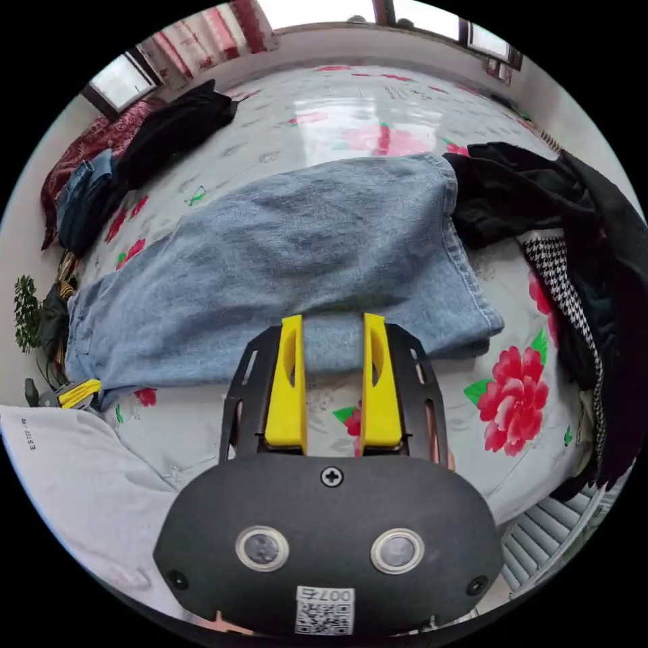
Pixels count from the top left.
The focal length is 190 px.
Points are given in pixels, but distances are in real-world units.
the spot at pixel (337, 491) distance from the spot at pixel (274, 464): 2.0 cm
the spot at pixel (233, 468) distance from lens: 4.5 cm
the spot at pixel (322, 466) depth: 4.7 cm
depth at the spot at pixel (274, 464): 4.8 cm
the spot at pixel (233, 468)–the spot at pixel (322, 466) distance: 2.7 cm
the spot at pixel (324, 464) observed depth: 4.8 cm
camera range to the spot at pixel (337, 491): 4.1 cm
